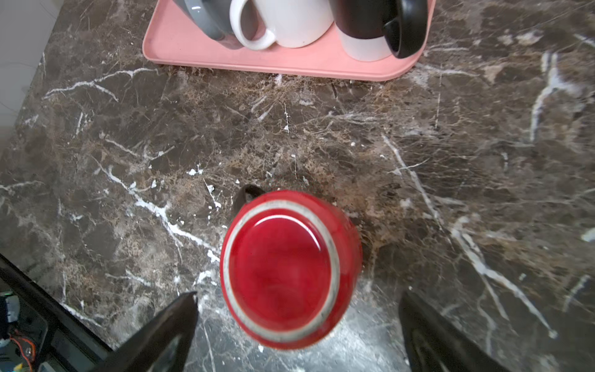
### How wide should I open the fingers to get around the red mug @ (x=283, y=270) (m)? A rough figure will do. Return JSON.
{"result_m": 0.08}

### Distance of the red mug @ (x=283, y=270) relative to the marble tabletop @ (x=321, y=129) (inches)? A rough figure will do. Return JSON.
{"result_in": 6}

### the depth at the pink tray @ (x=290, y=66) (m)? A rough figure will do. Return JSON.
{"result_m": 0.24}

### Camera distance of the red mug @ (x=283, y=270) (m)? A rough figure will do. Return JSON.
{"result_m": 0.12}

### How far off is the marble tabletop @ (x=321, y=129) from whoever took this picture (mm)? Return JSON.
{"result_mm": 213}

